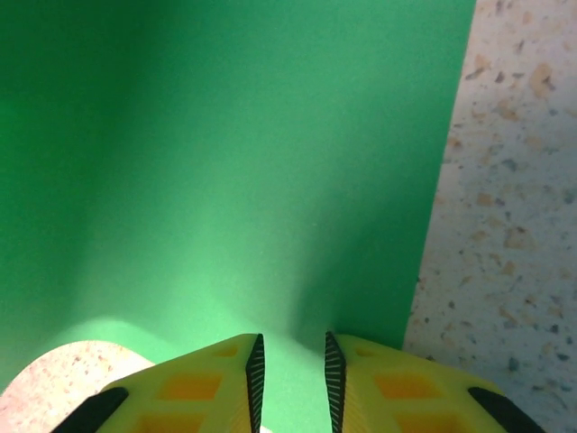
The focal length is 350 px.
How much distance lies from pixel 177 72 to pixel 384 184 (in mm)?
70

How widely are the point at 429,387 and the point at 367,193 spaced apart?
0.137ft

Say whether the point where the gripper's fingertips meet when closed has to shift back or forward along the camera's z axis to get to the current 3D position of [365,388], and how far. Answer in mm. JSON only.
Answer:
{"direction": "back", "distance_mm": 30}

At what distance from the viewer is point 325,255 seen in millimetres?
91

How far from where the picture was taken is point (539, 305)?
0.069 metres

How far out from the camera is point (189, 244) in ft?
0.382

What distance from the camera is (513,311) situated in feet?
0.236

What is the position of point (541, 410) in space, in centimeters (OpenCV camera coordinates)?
(5.2, 4.0, 7.3)

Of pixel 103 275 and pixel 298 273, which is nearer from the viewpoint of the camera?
pixel 298 273

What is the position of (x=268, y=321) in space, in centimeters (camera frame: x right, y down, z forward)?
(-0.6, 3.0, 10.5)

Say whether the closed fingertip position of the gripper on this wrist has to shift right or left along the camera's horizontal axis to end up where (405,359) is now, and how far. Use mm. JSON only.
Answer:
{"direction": "right", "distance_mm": 23}

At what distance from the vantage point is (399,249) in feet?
0.266

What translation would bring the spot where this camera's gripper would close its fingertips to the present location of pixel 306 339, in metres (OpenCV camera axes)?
(0.003, -0.001, 0.006)

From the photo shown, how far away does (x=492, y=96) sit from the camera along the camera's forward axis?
0.067 meters

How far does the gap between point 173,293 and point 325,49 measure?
0.306ft

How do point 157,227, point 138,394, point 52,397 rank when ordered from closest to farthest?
point 138,394, point 157,227, point 52,397

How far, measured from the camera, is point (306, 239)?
9.3cm

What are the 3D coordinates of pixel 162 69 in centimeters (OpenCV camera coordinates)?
(-3.9, -4.6, 10.7)

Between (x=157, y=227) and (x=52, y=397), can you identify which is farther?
(x=52, y=397)

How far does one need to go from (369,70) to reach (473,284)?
0.168 ft

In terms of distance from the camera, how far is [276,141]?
9.2 centimetres

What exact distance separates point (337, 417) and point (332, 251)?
0.038 m

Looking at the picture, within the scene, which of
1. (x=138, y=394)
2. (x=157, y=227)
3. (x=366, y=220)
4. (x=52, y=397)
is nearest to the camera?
(x=138, y=394)

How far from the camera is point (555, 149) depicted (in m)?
0.064

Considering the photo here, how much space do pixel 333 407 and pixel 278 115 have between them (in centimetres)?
7.4

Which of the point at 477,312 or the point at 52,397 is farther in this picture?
the point at 52,397

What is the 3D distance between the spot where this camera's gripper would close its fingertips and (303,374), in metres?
0.014
